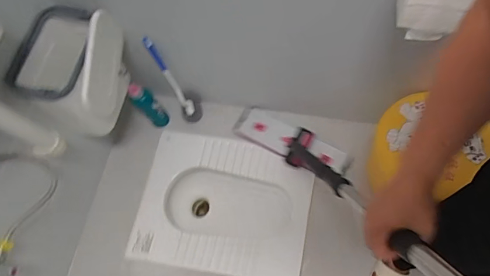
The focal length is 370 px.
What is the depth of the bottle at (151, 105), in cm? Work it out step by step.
Edge pixels: (128, 86), (168, 123)
Physical span ≈ 17.8 cm
Apparent span = √((168 - 128)² + (123 - 86)²) = 54 px
Distance from the camera = focal length × physical span / apparent span = 370 × 17.8 / 54 = 122.0 cm
